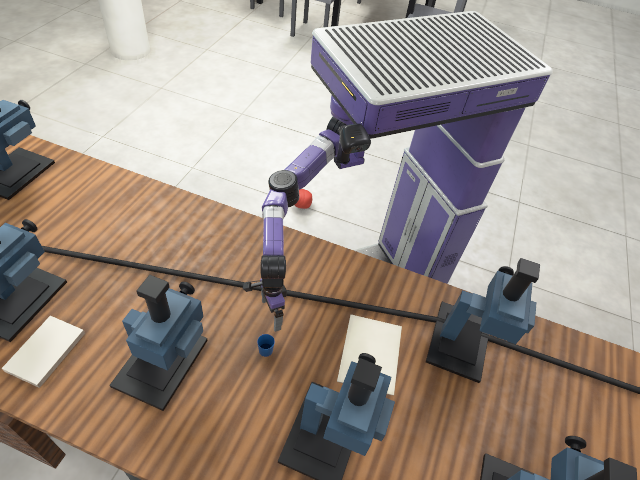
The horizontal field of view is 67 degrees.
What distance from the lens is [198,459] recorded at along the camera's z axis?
1.453 metres

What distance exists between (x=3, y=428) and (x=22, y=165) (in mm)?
1144

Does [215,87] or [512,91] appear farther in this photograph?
[215,87]

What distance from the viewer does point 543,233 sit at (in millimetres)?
3523

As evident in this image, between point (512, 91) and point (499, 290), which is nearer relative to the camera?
point (499, 290)

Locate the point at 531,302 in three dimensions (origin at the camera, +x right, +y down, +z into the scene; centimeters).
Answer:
(70.1, 20.7, 158.7)

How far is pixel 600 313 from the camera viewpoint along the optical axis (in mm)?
3091

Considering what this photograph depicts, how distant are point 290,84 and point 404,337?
3322 millimetres

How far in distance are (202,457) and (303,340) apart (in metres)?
0.511

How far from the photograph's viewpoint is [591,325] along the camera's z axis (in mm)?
3022

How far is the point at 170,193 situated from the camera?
7.135 feet

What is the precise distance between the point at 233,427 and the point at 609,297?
2.765 m

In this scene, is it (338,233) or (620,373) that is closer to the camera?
(620,373)

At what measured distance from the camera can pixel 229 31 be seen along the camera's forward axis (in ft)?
16.619

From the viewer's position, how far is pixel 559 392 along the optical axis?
5.619 ft

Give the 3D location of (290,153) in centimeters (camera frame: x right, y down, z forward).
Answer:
(-23.7, -69.5, 384.7)

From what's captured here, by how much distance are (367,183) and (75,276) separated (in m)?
2.345

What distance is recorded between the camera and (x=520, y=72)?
1.685m

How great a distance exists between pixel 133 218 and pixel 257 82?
2.795m

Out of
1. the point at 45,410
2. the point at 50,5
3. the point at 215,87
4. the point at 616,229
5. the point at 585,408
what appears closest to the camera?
the point at 45,410

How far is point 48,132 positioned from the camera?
3.734m

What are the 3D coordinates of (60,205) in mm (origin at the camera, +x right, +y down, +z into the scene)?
(-1119, -149, 2065)

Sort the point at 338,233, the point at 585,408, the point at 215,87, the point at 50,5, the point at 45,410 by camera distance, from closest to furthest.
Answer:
the point at 45,410 → the point at 585,408 → the point at 338,233 → the point at 215,87 → the point at 50,5
